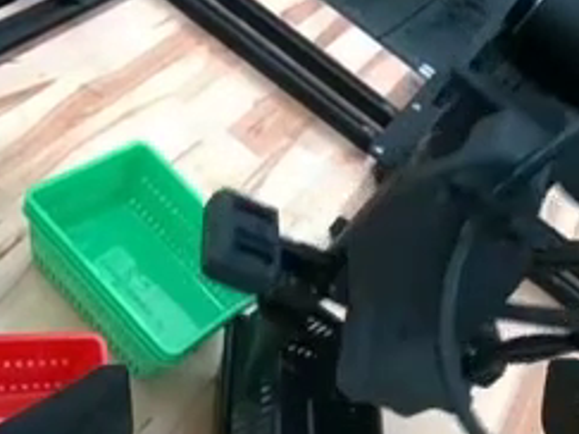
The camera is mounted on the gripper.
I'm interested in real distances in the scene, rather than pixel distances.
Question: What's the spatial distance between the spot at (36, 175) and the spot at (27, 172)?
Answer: around 0.3 inches

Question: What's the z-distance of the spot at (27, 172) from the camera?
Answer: around 24.3 inches

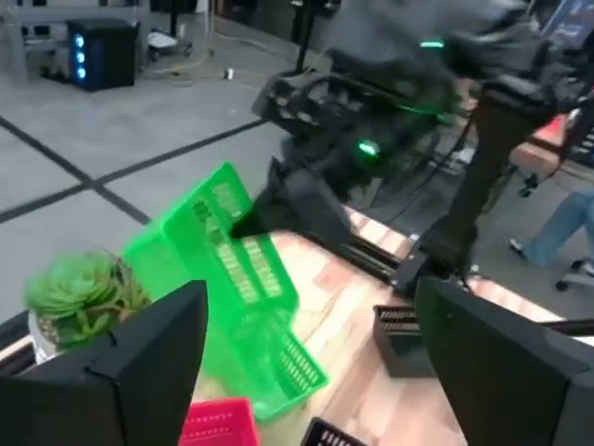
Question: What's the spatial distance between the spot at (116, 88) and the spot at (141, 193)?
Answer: around 66.9 inches

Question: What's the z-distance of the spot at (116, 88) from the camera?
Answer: around 138.1 inches

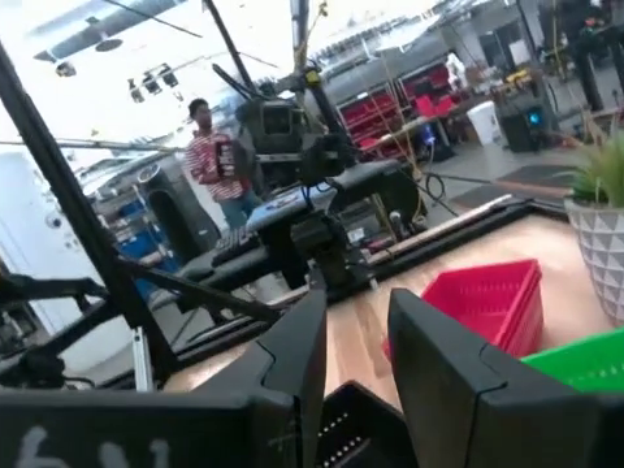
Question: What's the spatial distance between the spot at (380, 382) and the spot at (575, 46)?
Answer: around 212.4 inches

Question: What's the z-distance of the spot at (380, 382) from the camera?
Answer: around 18.9 inches

